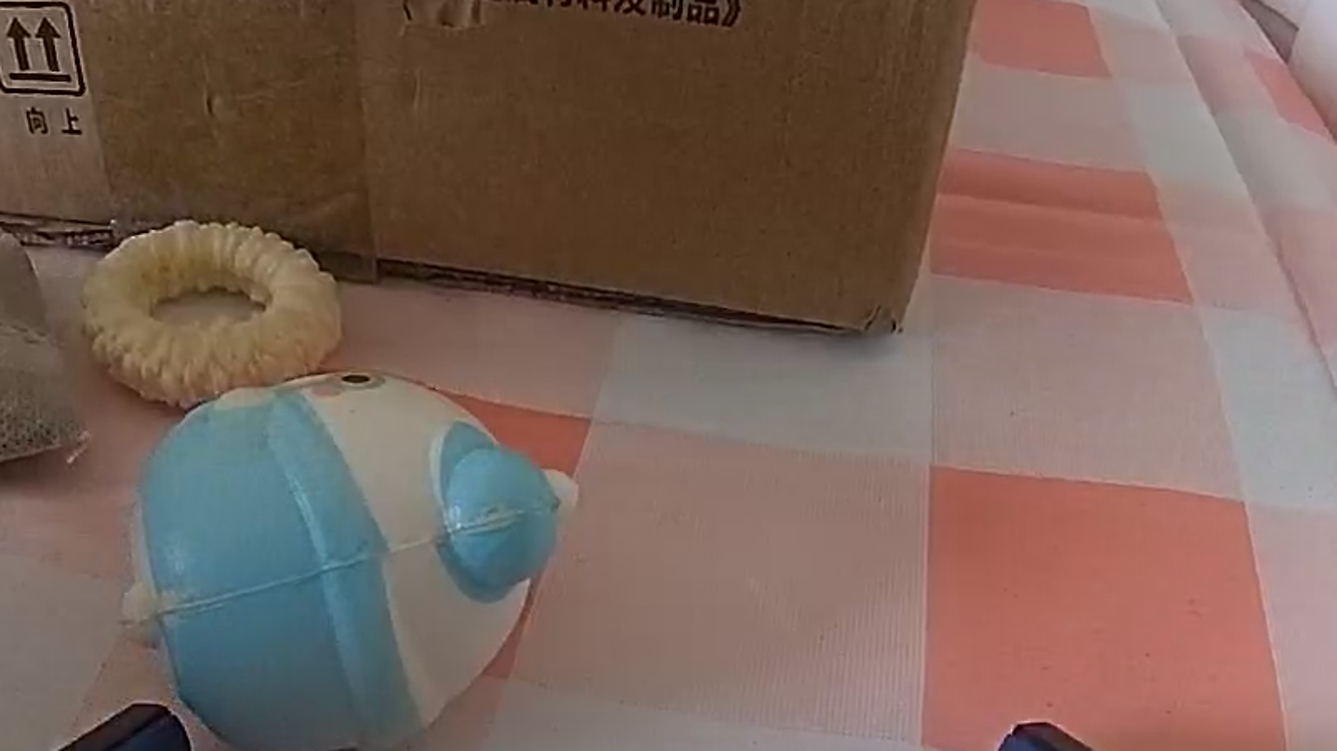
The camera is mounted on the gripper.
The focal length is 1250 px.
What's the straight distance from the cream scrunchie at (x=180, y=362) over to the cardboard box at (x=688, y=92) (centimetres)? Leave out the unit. 9.1
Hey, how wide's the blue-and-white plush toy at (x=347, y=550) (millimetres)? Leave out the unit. 45
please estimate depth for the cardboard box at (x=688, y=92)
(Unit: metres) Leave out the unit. 0.189
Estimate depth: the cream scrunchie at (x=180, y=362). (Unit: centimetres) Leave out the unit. 19.0
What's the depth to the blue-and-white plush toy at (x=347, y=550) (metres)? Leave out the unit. 0.127
